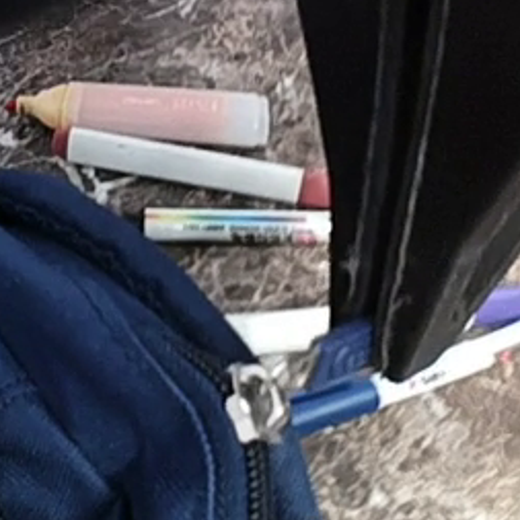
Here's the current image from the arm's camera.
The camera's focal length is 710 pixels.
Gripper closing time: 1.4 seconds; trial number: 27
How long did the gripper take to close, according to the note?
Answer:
The gripper took 1.4 seconds to close.
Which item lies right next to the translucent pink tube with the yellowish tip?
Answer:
The white marker with red ends
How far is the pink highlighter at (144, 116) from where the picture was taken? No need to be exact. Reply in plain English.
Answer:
The distance from the camera to the pink highlighter at (144, 116) is 10 inches.
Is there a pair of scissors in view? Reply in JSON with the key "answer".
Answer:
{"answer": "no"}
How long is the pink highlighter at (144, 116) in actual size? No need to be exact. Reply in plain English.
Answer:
The span of the pink highlighter at (144, 116) along its longest direction is 4 inches.
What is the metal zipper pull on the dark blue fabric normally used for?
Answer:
Opening and closing the zipper
